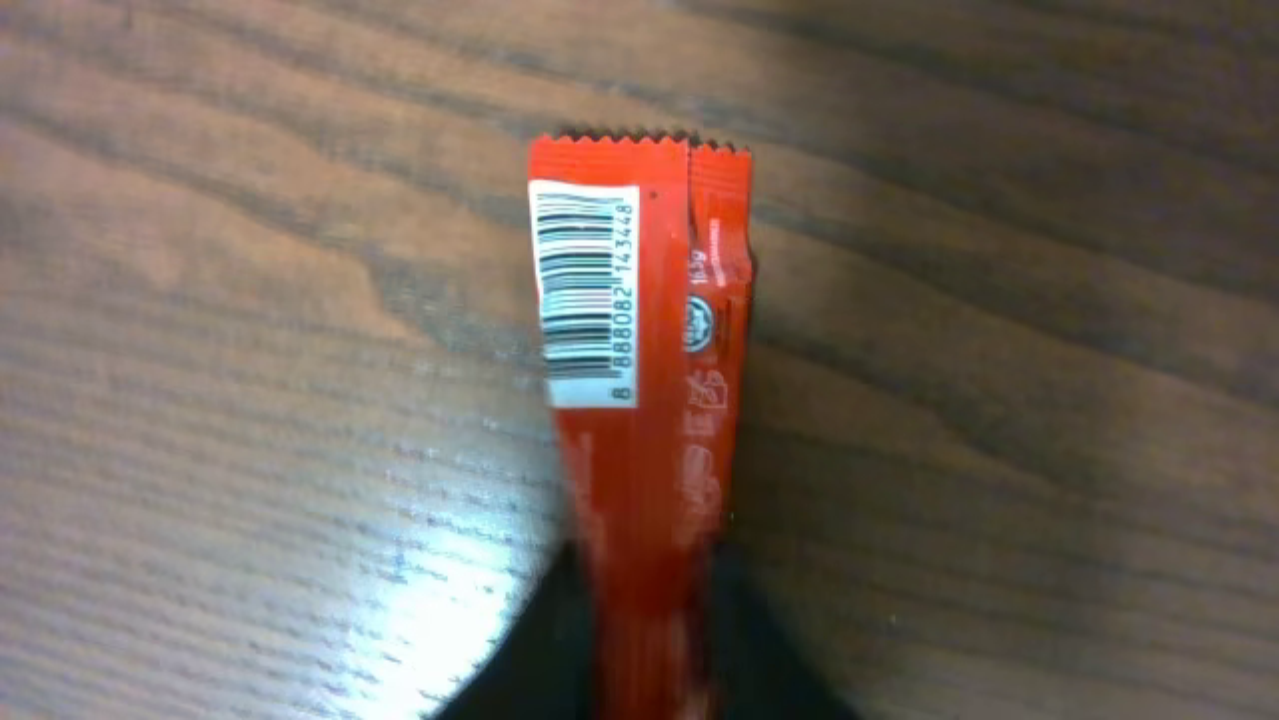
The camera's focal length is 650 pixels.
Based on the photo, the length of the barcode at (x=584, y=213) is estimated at 3.3 cm.
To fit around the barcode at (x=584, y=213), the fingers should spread 1.5 cm.
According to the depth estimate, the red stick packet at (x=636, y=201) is 9.6 cm from the camera.
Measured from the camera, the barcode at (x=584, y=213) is 9.6 cm away.
